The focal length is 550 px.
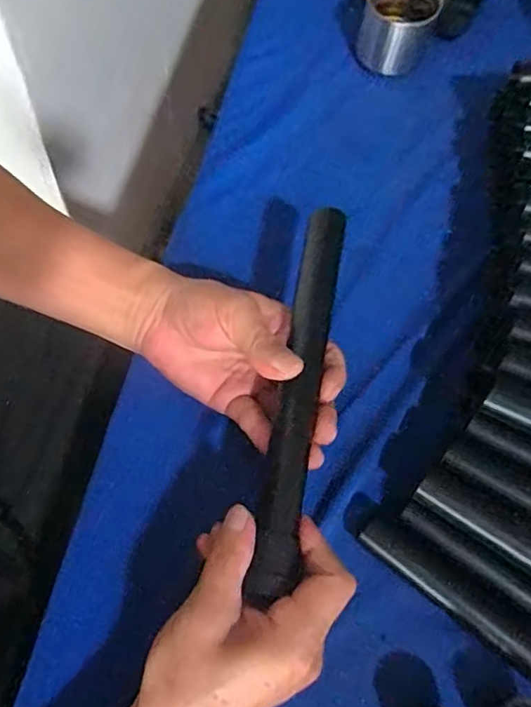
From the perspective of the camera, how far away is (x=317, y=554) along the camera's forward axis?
275mm

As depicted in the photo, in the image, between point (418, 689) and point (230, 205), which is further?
point (230, 205)

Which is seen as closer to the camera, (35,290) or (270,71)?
(35,290)

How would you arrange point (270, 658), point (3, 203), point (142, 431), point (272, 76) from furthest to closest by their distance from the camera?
point (272, 76), point (142, 431), point (3, 203), point (270, 658)

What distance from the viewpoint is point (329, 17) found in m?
0.59

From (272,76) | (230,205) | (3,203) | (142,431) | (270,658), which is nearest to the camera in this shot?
(270,658)

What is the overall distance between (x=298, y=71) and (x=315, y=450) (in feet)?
1.28

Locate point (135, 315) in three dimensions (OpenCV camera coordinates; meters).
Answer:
(-0.088, -0.023, 0.365)

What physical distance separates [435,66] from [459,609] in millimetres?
475

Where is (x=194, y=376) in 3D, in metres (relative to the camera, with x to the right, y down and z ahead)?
(-0.048, 0.017, 0.363)

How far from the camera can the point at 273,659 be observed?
23.3 centimetres

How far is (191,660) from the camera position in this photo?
23.7 cm

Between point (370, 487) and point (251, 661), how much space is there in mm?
160

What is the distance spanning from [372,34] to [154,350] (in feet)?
1.17

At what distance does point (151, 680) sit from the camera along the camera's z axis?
0.787ft

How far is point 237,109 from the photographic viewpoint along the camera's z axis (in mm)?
537

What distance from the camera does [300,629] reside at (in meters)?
0.24

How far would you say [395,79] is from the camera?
21.60 inches

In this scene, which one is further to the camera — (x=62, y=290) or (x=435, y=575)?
(x=62, y=290)

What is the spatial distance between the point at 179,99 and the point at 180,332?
1.01 metres

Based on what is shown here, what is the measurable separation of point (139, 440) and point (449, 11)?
0.49 m

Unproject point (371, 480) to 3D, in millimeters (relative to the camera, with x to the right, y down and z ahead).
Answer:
(70, 88, 368)

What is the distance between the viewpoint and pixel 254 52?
0.57 m
